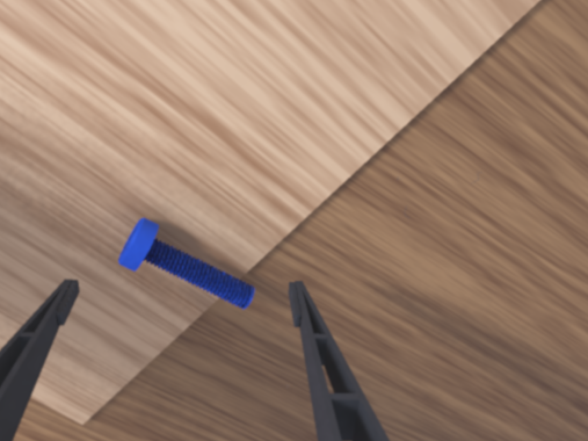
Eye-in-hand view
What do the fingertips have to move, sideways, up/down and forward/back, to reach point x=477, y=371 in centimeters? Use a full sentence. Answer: Expressed in the hand's own frame, the displacement to point x=477, y=371 is 12.8 cm to the right, 7.6 cm down and 3.3 cm forward.
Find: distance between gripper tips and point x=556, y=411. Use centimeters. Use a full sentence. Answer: The gap between the jaw tips and point x=556, y=411 is about 20.2 cm.
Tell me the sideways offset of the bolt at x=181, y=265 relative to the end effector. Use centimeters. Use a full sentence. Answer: The side-to-side move that centers the gripper on the bolt at x=181, y=265 is 0.3 cm to the left.
